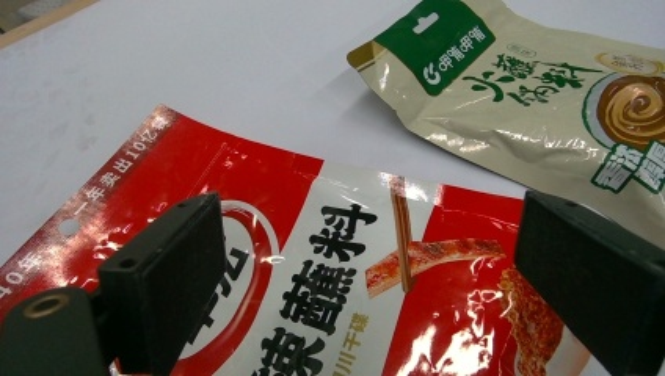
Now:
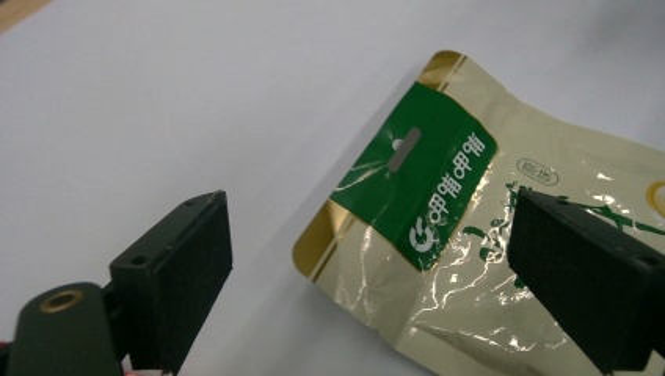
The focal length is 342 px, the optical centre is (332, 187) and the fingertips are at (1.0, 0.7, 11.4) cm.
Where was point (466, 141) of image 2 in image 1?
[471, 30]
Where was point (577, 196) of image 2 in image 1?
[547, 60]
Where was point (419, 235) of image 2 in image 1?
[430, 74]
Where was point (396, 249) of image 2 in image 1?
[414, 75]
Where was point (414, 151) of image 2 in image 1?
[432, 26]
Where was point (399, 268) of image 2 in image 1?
[414, 85]
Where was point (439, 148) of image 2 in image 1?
[451, 29]
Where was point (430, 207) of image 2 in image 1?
[440, 60]
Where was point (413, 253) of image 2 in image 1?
[425, 82]
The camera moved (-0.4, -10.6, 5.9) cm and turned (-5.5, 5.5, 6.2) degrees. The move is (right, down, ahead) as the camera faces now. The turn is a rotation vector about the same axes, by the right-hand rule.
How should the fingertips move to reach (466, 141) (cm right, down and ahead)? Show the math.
In image 1: (471, 30)
Lens distortion: small
Without the rotation = (471, 30) rotated by (5.5, -5.5, -6.2) degrees = (421, -19)
Disparity in y = -19 - 141 = -160 px
Pixels from centre = -19 - 187 = -206 px
Depth = (focal length * move down - pixels from centre * move ahead) / disparity = (342 * (-10.6) - (-206) * 5.9) / (-160) = (-3625.2 - (-1215.4)) / (-160) = -2409.8 / (-160) = 15.1 cm
Right of the camera = (x - centre x) * depth / focal length = (466 - 332) * 15.1 / 342 = 5.9 cm
Down from the camera = (y - centre y) * depth / focal length = (141 - 187) * 15.1 / 342 = -2.0 cm
Offset = (right, down, depth) - fingertips = (5.9, -2.0, 15.1) - (1.0, 0.7, 11.4) = (4.9, -2.7, 3.7) cm
Between the fingers? no
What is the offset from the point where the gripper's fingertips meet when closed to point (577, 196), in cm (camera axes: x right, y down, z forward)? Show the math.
In image 1: (547, 60)
Lens distortion: small
Without the rotation = (547, 60) rotated by (5.5, -5.5, -6.2) degrees = (496, 8)
Disparity in y = 8 - 196 = -188 px
Pixels from centre = 8 - 187 = -179 px
Depth = (focal length * move down - pixels from centre * move ahead) / disparity = (342 * (-10.6) - (-179) * 5.9) / (-188) = (-3625.2 - (-1056.1)) / (-188) = -2569.1 / (-188) = 13.7 cm
Right of the camera = (x - centre x) * depth / focal length = (577 - 332) * 13.7 / 342 = 9.8 cm
Down from the camera = (y - centre y) * depth / focal length = (196 - 187) * 13.7 / 342 = 0.4 cm
Offset = (right, down, depth) - fingertips = (9.8, 0.4, 13.7) - (1.0, 0.7, 11.4) = (8.8, -0.3, 2.3) cm
Between the fingers? no
